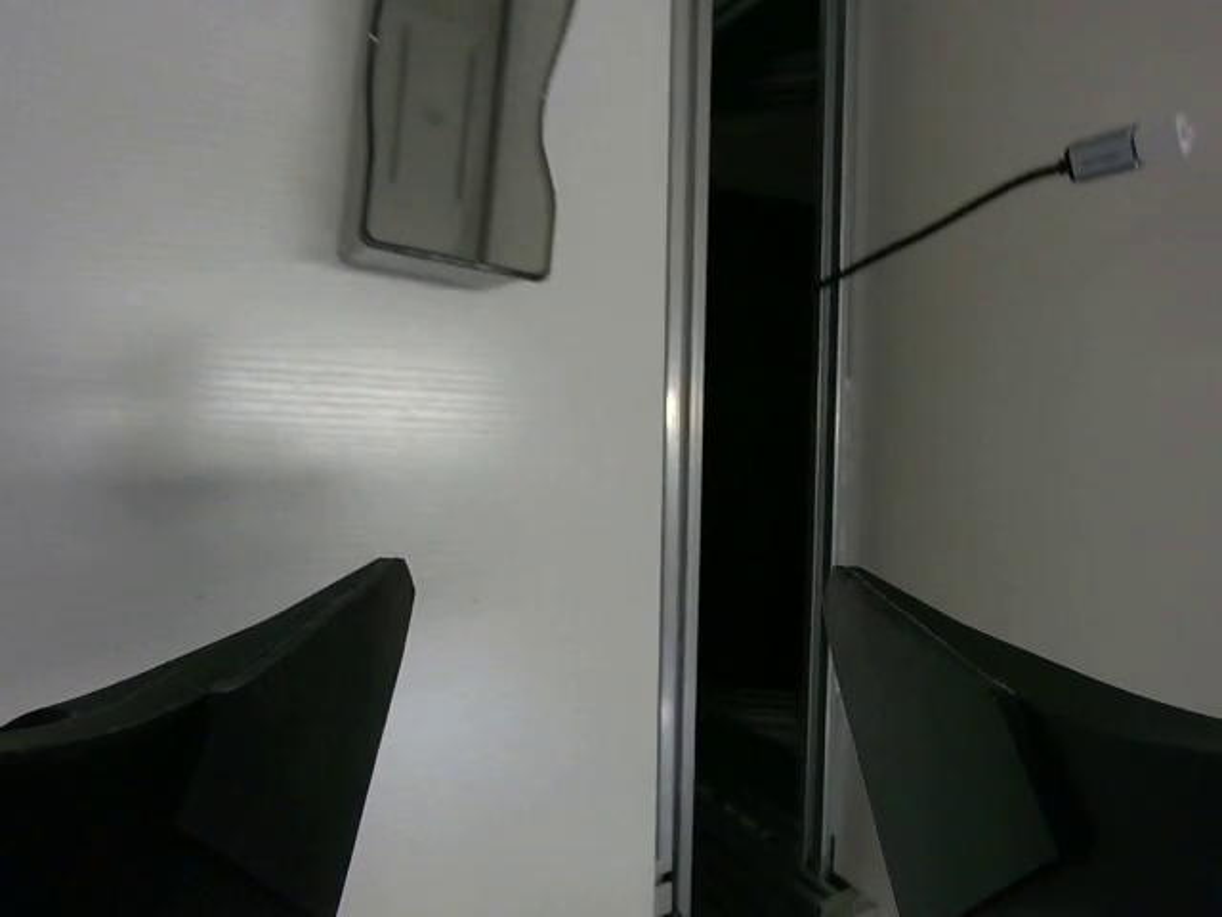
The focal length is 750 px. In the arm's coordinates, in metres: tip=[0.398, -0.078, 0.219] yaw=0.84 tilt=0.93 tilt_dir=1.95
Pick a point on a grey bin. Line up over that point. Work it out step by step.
Grey bin: at (459, 134)
Spot straight below the gripper: (360, 492)
Gap right in the image ≈ 0.043 m
Gap up in the image ≈ 0.163 m
Image right, in the arm's axes = (cos(yaw), sin(yaw)) = (cos(0.84), sin(0.84)) = (0.667, 0.745)
Image up, in the arm's axes = (-sin(yaw), cos(yaw)) = (-0.745, 0.667)
Move = gap right · image right + gap up · image up = 0.043 · (0.667, 0.745) + 0.163 · (-0.745, 0.667) = (-0.093, 0.141) m
Target = tip + move = (0.398, -0.078) + (-0.093, 0.141) = (0.305, 0.063) m
Distance to move = √((-0.093)² + 0.141²) = 0.169 m
Already lined up (within 0.02 m)? 0.169 ≥ 0.02, so no
